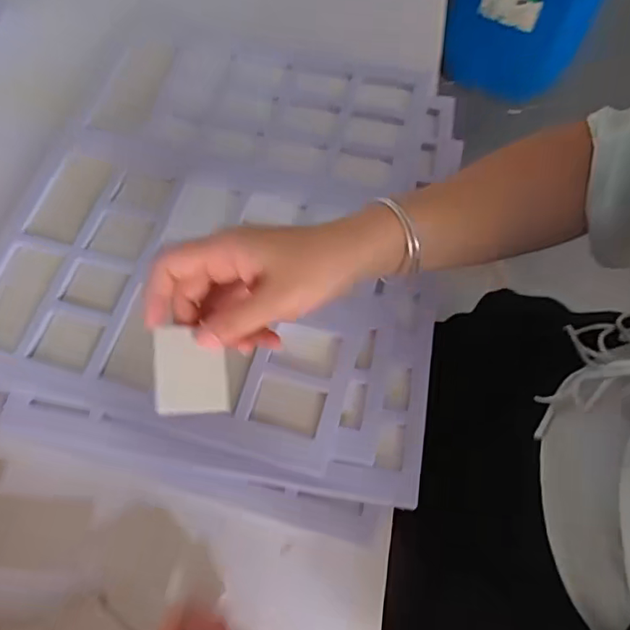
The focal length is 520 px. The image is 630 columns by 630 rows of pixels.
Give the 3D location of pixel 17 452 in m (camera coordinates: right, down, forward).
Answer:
(-0.252, 0.116, 0.425)

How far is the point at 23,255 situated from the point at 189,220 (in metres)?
0.156

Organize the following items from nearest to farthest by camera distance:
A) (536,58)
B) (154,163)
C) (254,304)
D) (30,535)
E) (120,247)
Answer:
1. (254,304)
2. (30,535)
3. (120,247)
4. (154,163)
5. (536,58)

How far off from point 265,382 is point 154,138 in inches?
11.18

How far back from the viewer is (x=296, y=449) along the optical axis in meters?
0.402

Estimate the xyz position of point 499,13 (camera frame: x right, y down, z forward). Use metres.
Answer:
(0.455, -0.747, 1.384)

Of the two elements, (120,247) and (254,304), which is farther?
(120,247)

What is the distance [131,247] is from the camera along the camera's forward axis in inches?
18.57

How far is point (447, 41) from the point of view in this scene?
4.709 ft

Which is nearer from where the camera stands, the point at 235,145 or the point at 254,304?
the point at 254,304

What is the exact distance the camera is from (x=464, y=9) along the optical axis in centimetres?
136.8

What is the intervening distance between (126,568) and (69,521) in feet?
0.206

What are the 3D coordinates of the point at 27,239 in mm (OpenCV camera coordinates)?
(-266, -70, 477)

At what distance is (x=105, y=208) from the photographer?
1.603 feet

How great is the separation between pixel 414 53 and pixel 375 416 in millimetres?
1301

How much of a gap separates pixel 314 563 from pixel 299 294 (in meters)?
0.226

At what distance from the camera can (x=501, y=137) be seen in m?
1.679

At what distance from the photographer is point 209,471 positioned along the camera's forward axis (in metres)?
0.417

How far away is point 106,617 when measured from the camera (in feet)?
1.211

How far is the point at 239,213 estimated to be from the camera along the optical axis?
501mm

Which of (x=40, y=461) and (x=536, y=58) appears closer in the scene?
(x=40, y=461)

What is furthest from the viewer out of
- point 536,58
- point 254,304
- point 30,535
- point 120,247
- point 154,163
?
point 536,58

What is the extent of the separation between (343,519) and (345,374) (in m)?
0.116
